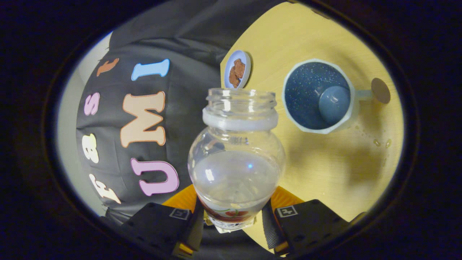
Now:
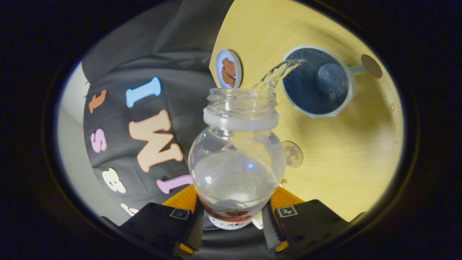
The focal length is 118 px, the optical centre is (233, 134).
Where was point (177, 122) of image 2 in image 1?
[171, 107]
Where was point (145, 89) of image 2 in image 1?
[153, 67]
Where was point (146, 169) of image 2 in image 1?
[125, 145]
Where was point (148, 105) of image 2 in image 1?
[150, 83]
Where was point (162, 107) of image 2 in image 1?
[162, 88]
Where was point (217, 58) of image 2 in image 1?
[231, 57]
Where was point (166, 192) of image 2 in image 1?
[138, 173]
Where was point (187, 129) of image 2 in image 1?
[179, 116]
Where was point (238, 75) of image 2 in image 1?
[244, 78]
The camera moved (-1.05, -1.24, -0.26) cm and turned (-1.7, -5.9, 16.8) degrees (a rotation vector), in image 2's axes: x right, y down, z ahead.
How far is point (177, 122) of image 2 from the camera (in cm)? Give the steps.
In image 1: (171, 107)
Lens distortion: too large to triangulate
Depth by eye: about 64.1 cm
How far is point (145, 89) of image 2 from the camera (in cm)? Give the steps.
In image 1: (153, 67)
Lens distortion: too large to triangulate
Depth by eye: about 59.0 cm
